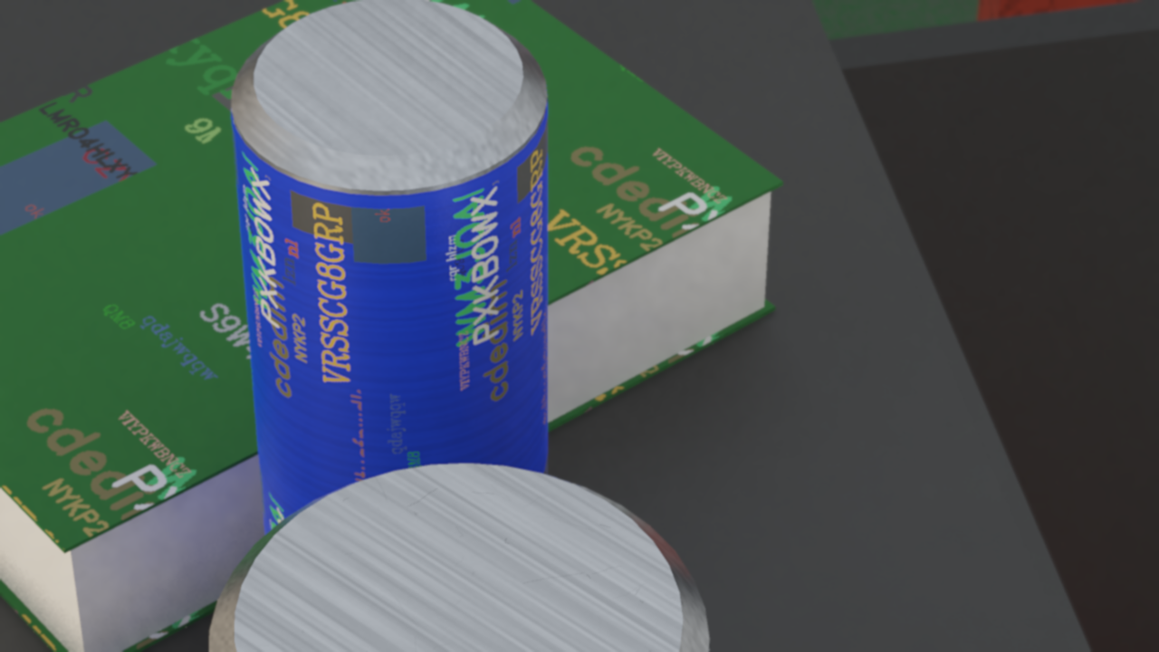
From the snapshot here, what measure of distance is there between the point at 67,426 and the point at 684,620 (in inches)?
7.22

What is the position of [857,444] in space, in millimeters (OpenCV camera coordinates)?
(58, 25, 655)

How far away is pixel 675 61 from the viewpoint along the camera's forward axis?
759 mm

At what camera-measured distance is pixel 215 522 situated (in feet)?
1.987

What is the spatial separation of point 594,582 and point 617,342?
194 mm

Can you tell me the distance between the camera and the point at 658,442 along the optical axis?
25.81 inches

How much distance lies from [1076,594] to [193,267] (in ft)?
2.814

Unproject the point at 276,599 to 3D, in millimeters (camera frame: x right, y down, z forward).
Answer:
(-45, 41, 466)

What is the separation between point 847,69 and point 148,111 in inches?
22.20

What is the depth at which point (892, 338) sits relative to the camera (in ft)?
2.236

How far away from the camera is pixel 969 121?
48.77 inches

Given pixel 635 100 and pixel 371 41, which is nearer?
pixel 371 41

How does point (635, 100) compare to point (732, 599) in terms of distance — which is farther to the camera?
point (635, 100)

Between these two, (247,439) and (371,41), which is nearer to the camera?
(371,41)

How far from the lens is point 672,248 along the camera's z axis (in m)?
0.655

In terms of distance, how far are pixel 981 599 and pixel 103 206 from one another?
0.198m

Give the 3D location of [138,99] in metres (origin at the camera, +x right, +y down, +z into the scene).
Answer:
(-0.096, -0.049, 0.686)

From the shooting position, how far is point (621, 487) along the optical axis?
0.645m

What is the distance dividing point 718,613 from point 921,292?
0.110 m

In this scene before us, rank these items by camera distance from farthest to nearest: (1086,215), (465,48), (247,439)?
1. (1086,215)
2. (247,439)
3. (465,48)

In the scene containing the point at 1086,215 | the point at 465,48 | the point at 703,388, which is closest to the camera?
the point at 465,48

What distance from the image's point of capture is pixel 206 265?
64.3 centimetres

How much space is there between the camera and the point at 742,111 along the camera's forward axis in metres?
0.744
